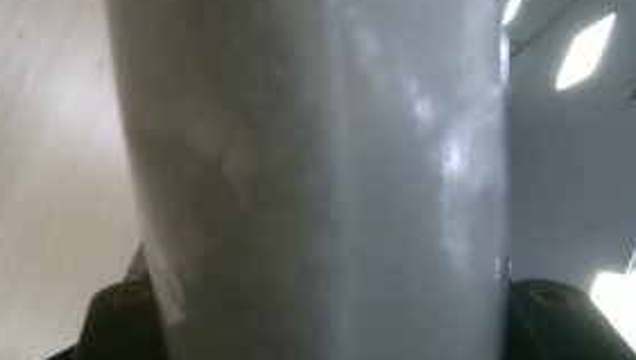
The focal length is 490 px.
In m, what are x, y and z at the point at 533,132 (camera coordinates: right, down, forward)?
(0.963, -0.215, 2.339)

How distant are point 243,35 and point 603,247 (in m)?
2.059

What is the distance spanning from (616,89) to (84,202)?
2150 mm

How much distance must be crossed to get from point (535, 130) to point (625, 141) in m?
0.460

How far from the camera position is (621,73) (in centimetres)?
203.9

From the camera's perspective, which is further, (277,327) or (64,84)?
(64,84)

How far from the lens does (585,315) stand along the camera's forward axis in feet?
0.250

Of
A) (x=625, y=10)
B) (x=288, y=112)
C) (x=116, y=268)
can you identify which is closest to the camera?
(x=288, y=112)

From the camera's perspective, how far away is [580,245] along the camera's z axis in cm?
191.3

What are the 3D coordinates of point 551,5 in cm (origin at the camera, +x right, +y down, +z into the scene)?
(113.8, -85.9, 255.4)

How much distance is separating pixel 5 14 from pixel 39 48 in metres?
0.034

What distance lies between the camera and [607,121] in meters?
2.013

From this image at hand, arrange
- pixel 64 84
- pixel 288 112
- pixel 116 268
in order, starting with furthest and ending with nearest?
pixel 116 268, pixel 64 84, pixel 288 112

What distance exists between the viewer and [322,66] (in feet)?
0.165

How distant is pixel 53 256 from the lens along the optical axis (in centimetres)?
36.0

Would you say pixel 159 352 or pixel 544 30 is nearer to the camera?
pixel 159 352

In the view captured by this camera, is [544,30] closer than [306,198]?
No

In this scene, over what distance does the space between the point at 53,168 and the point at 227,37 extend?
30.8 cm

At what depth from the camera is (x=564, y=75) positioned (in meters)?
2.293

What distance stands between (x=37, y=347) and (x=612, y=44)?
2.347m

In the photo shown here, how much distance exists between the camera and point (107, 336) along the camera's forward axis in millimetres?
66

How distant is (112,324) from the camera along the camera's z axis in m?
0.069

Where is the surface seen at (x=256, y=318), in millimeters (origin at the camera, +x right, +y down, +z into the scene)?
(-7, 16, 56)
